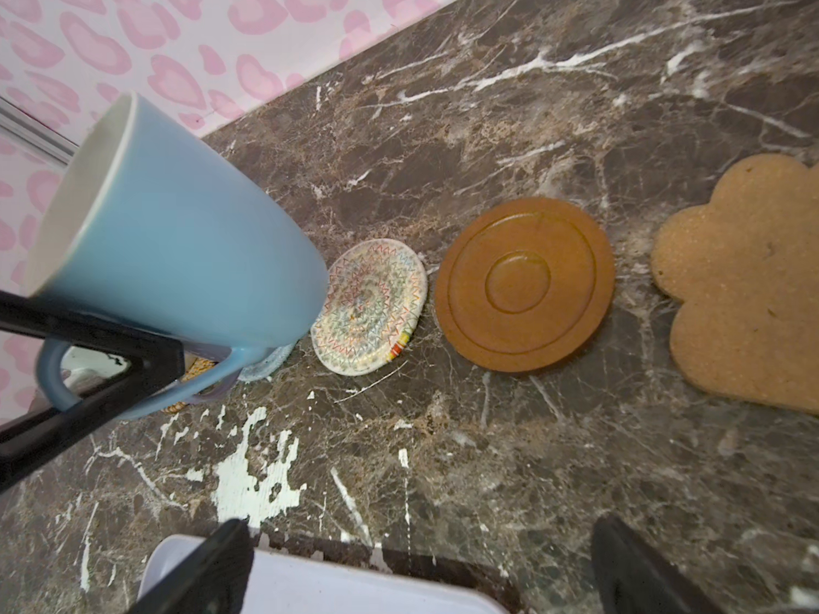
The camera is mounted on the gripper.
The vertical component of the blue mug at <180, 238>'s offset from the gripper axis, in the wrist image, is 5.5 cm up.
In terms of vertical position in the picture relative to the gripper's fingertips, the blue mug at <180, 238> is further up.
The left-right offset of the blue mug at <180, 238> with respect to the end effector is 8.4 cm left.
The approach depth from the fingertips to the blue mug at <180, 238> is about 7.1 cm.
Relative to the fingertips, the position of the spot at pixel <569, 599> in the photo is lower.
